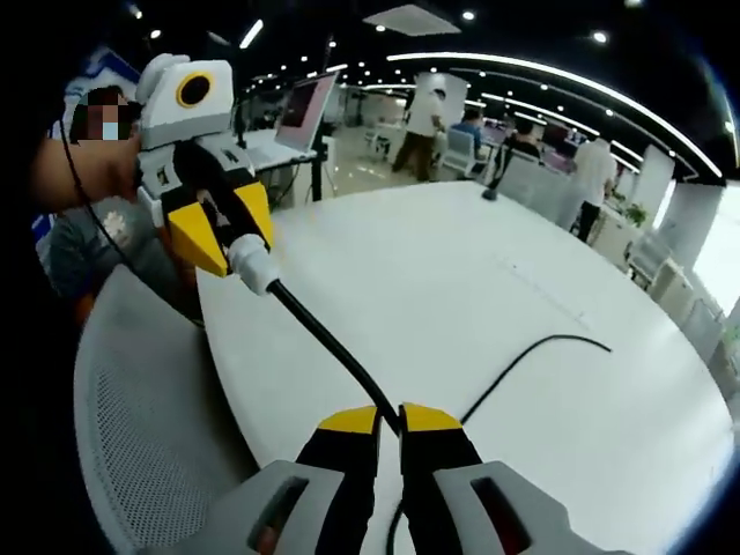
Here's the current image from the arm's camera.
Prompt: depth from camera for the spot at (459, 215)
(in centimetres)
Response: 71 centimetres

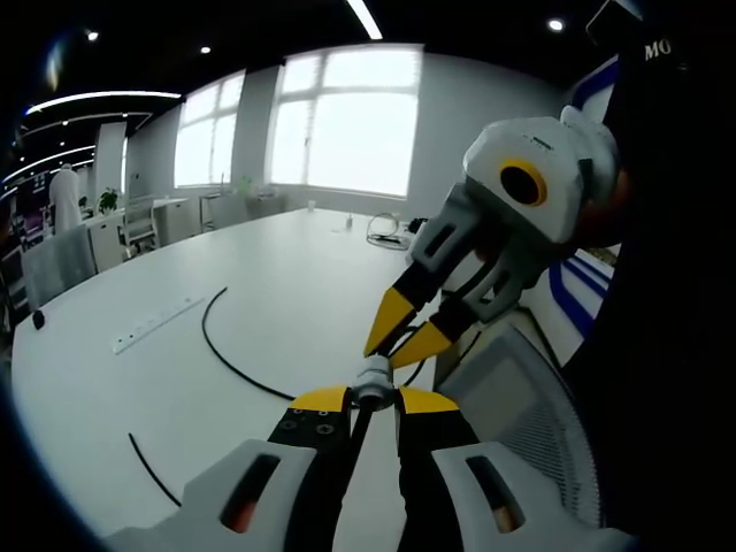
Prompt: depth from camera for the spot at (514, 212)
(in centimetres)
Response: 12 centimetres

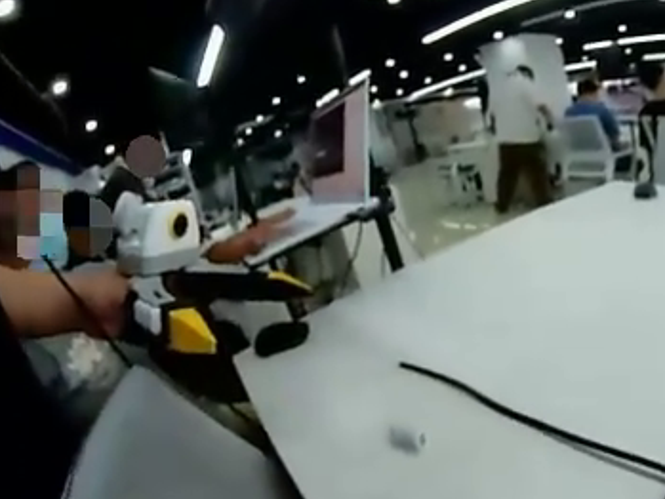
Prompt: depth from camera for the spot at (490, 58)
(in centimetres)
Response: 502 centimetres

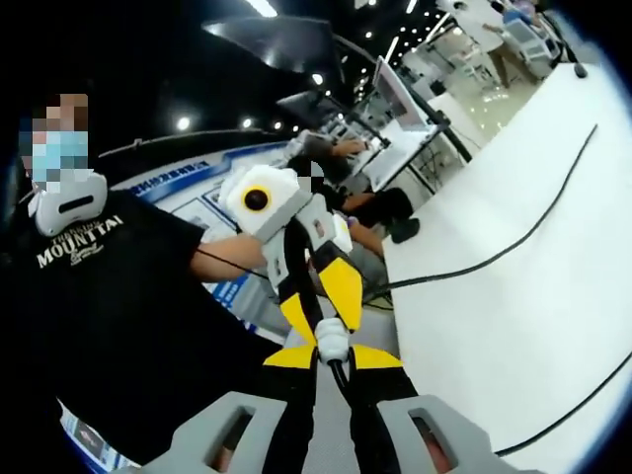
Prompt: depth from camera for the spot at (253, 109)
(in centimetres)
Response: 278 centimetres

